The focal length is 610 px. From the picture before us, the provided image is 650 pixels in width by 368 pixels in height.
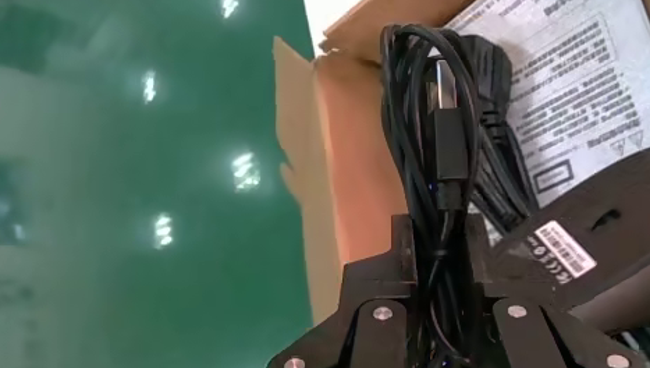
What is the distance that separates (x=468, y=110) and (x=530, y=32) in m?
0.194

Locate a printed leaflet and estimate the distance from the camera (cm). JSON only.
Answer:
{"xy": [595, 64], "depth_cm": 28.8}

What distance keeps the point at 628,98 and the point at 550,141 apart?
1.77 inches

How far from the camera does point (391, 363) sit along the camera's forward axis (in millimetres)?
105

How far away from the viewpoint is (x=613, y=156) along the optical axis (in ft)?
0.901

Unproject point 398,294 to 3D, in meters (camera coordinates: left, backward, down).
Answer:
(-0.016, -0.129, 0.024)

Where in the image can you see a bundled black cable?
[441, 117]

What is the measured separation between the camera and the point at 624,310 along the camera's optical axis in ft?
0.672

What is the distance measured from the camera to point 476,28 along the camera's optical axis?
1.147 feet

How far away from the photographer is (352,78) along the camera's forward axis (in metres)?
0.364

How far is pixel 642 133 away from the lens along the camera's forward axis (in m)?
0.264

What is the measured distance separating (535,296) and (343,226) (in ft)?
0.634

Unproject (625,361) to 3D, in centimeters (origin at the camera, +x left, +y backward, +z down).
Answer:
(-5.3, -9.9, 3.1)

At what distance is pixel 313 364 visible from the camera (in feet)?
0.355

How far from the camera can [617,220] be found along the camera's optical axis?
0.221 m
